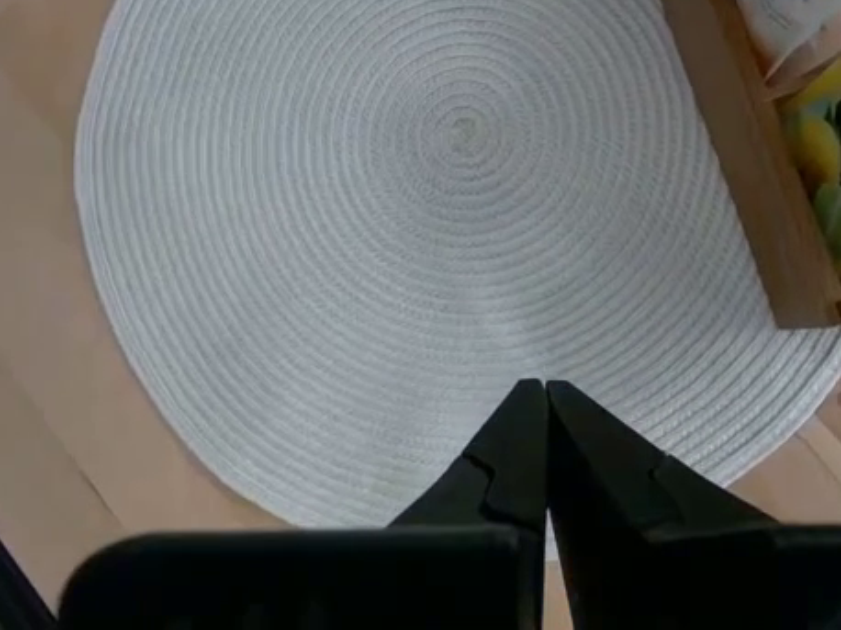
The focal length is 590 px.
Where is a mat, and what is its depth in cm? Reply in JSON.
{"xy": [432, 210], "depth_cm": 26.1}
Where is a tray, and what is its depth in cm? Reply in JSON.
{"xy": [751, 173], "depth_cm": 22.5}
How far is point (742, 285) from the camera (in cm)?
24.9
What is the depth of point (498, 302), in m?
0.256
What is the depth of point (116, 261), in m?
0.274
